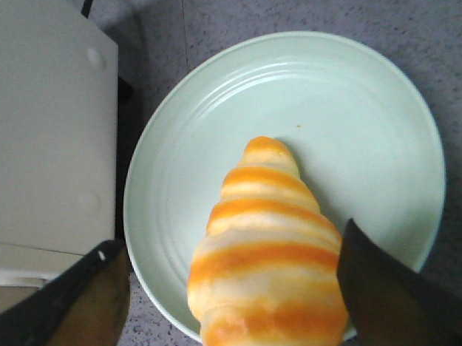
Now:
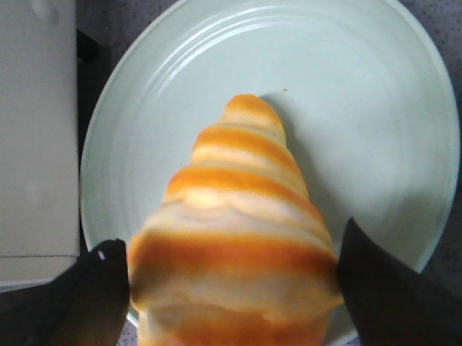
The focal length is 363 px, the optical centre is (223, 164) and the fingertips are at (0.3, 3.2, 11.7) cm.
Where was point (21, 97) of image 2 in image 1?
[75, 129]
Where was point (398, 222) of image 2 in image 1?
[400, 232]
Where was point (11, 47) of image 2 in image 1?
[70, 88]
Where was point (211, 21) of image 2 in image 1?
[234, 75]
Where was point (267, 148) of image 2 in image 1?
[283, 179]
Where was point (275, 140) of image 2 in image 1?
[288, 172]
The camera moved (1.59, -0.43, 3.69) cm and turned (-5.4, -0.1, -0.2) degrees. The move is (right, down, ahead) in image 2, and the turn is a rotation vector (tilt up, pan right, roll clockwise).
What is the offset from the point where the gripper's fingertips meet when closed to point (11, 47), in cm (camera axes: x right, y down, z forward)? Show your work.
In image 1: (70, 88)
Lens distortion: small
Corrected for the turn = (70, 88) rotated by (5.4, 0.1, 0.2) degrees = (67, 51)
Parallax in x = 67 - 11 = 56 px
Pixels from centre = 67 - 223 = -156 px
Depth = (focal length · move right - pixels from centre · move ahead) / parallax = (363 · 1.59 - (-156) · 3.69) / 56 = (577.17 - (-575.64)) / 56 = 1152.81 / 56 = 20.6 cm
Right of the camera = (x - centre x) · depth / focal length = (11 - 223) · 20.6 / 363 = -12.0 cm
Down from the camera = (y - centre y) · depth / focal length = (47 - 164) · 20.6 / 363 = -6.6 cm
Offset = (right, down, depth) - fingertips = (-12.0, -6.6, 20.6) - (0.3, 3.2, 11.7) = (-12.3, -9.8, 8.9) cm
Between the fingers? no
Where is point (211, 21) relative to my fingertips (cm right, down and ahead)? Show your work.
In image 1: (234, 75)
Lens distortion: small
Corrected for the turn = (234, 75) rotated by (5.4, 0.1, 0.2) degrees = (235, 38)
Parallax in x = 235 - 211 = 24 px
Pixels from centre = 235 - 223 = 12 px
Depth = (focal length · move right - pixels from centre · move ahead) / parallax = (363 · 1.59 - 12 · 3.69) / 24 = (577.17 - 44.28) / 24 = 532.89 / 24 = 22.2 cm
Right of the camera = (x - centre x) · depth / focal length = (211 - 223) · 22.2 / 363 = -0.7 cm
Down from the camera = (y - centre y) · depth / focal length = (21 - 164) · 22.2 / 363 = -8.7 cm
Offset = (right, down, depth) - fingertips = (-0.7, -8.7, 22.2) - (0.3, 3.2, 11.7) = (-1.0, -11.9, 10.5) cm
Between the fingers? no
